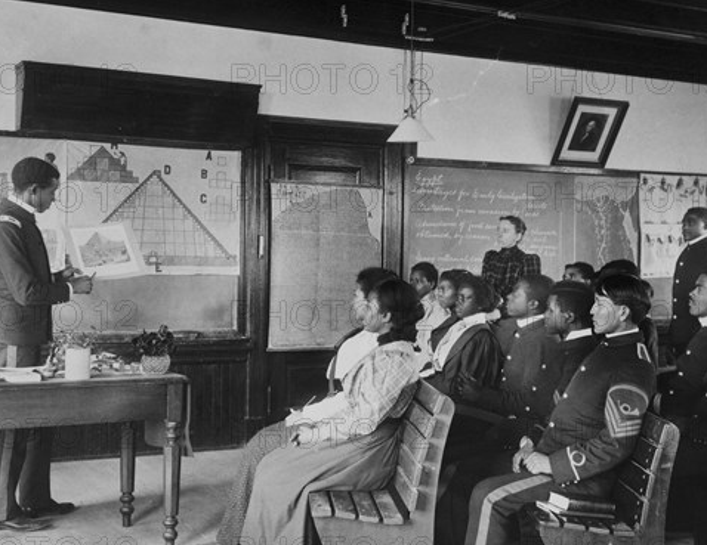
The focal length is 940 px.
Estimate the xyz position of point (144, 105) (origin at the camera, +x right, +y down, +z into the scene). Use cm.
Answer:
(-141, -113, 637)

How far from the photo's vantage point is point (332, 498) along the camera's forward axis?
138 inches

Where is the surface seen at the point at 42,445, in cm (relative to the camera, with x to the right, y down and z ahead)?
(-156, 87, 472)

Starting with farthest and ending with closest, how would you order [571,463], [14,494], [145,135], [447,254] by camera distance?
[447,254] → [145,135] → [14,494] → [571,463]

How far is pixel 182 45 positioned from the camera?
6.62 meters

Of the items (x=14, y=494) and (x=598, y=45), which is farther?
(x=598, y=45)

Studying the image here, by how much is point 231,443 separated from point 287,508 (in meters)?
3.35

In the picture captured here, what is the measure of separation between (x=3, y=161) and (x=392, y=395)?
361 cm

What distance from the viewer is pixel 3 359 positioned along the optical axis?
4.60 metres

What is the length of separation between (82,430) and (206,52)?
108 inches

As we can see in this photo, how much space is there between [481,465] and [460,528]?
292 millimetres

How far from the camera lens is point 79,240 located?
4.95m

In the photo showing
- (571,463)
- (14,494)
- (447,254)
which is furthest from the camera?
(447,254)

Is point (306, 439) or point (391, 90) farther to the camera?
point (391, 90)

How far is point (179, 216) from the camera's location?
6599 mm

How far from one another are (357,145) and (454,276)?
7.46ft

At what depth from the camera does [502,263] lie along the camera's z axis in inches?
277

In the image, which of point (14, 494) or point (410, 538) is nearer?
point (410, 538)

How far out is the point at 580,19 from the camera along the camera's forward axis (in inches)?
269

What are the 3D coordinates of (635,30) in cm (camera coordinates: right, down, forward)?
(210, -181, 698)

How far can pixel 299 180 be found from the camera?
7.05 meters

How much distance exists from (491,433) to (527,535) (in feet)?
2.77

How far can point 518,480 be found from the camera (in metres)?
3.49
